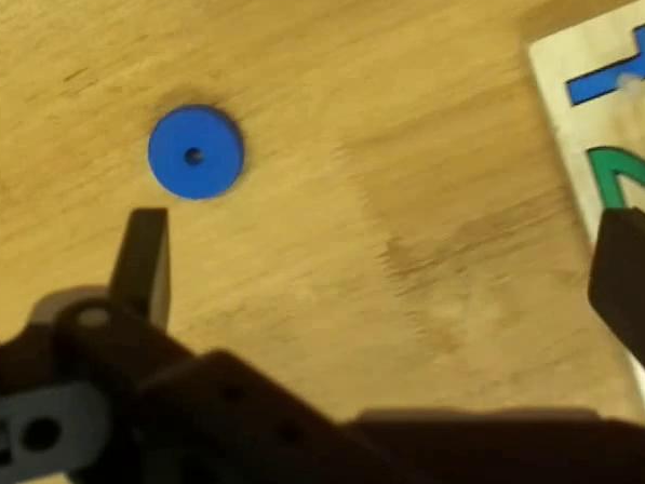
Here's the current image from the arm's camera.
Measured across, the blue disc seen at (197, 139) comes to 0.038 m.
